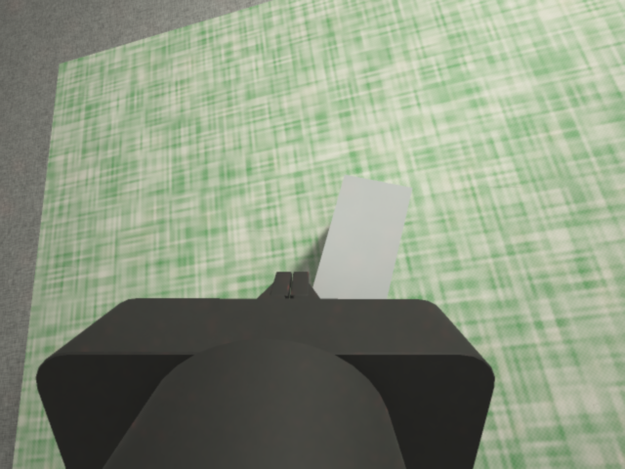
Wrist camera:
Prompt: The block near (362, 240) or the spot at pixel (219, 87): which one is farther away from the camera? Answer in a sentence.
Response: Between the block near (362, 240) and the spot at pixel (219, 87), the more distant from the lens is the spot at pixel (219, 87).

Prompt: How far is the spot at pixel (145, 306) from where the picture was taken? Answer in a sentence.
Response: Looking through the camera, the spot at pixel (145, 306) is about 8.4cm away.

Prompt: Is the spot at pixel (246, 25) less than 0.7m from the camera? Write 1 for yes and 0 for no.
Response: 1

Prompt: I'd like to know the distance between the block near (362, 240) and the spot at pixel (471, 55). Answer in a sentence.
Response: In the real scene, the block near (362, 240) and the spot at pixel (471, 55) are separated by 22.9cm, point to point.

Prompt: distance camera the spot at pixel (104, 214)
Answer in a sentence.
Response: In camera coordinates, the spot at pixel (104, 214) has a depth of 27.9cm.

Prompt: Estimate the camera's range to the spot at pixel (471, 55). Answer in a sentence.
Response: The estimated depth of the spot at pixel (471, 55) from the camera is 24.9cm.

